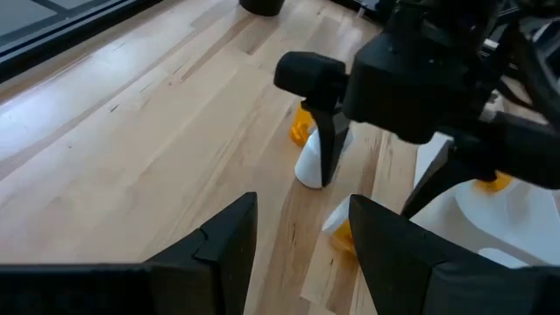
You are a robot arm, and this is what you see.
[request] Which one's further back, the spot at pixel column 369, row 234 or the spot at pixel column 84, row 39?
[reply] the spot at pixel column 84, row 39
[request] What's the camera's distance to the spot at pixel column 198, row 211 in centimeters?
[reply] about 25.9 centimeters
[request] Which sits closer to the camera, the spot at pixel column 216, row 31 or the spot at pixel column 307, row 205, in this frame?
[reply] the spot at pixel column 307, row 205
[request] How far does the spot at pixel column 429, row 104 lie from the point of view of this shot in centimeters?
[reply] about 12.5 centimeters
[request] Guess how far the spot at pixel column 190, row 44 is from the lens. [centimeters]
[reply] about 41.8 centimeters
[request] For the log: distance between the spot at pixel column 216, row 31 and the spot at pixel column 198, row 211 in centimeters?
[reply] about 32.3 centimeters
